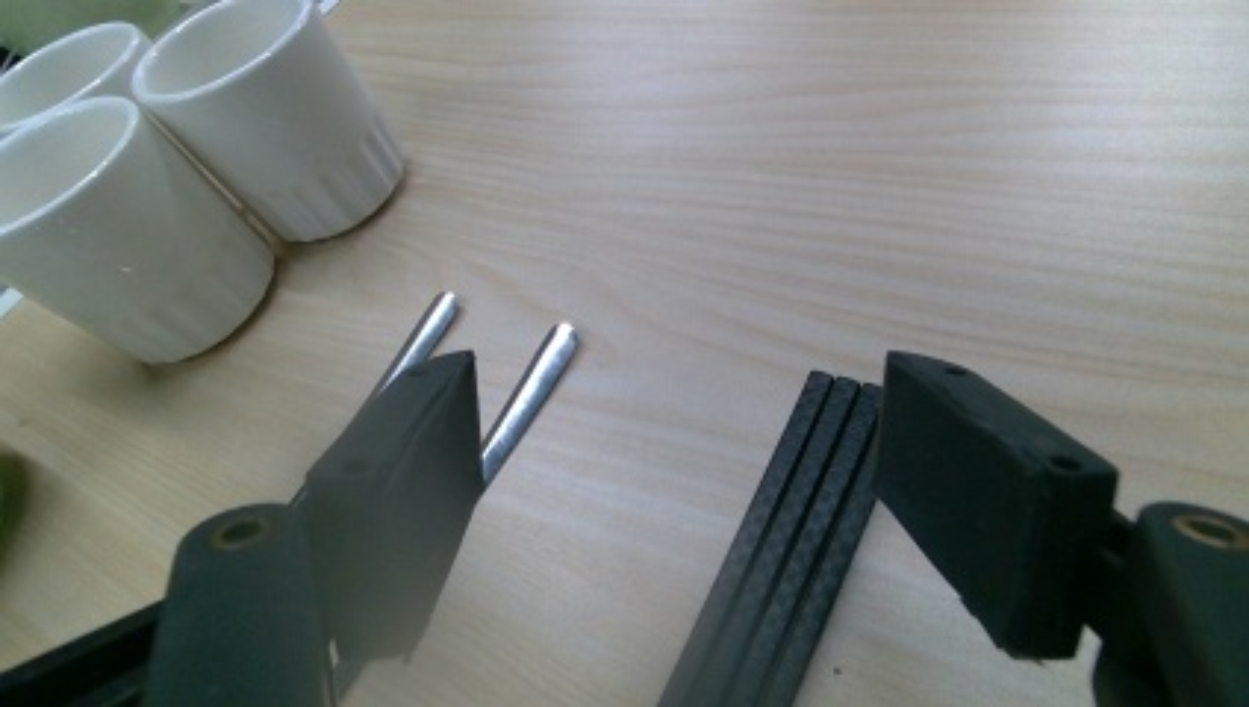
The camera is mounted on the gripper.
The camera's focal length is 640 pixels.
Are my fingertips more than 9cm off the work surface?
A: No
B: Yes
A: No
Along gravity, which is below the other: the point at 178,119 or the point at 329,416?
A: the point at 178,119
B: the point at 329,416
B: the point at 329,416
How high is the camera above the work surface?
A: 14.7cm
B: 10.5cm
A: 14.7cm
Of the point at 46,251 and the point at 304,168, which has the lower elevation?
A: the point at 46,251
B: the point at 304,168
B: the point at 304,168
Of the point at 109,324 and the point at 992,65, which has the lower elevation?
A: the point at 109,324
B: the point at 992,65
B: the point at 992,65
